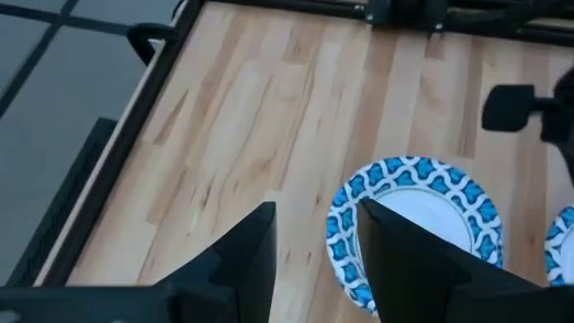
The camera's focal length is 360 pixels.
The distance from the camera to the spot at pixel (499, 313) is 47 millimeters.
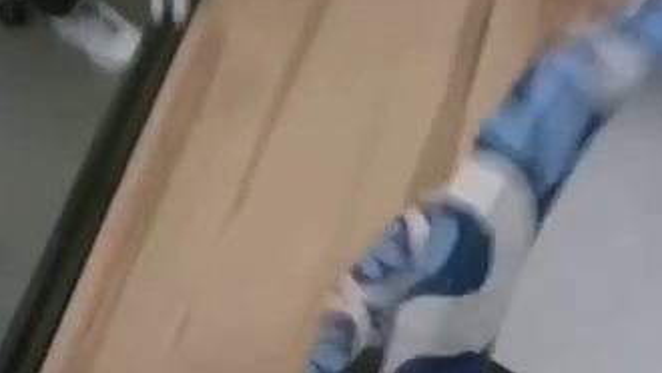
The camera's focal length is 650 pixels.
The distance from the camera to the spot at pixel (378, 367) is 92 millimeters.
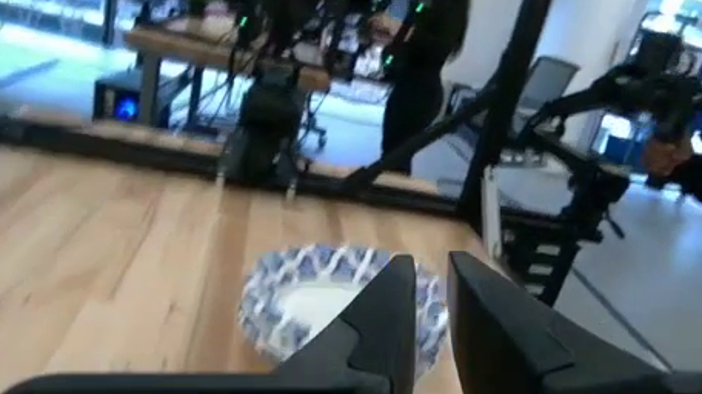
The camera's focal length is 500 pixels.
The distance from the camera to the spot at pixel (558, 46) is 4220 millimeters.
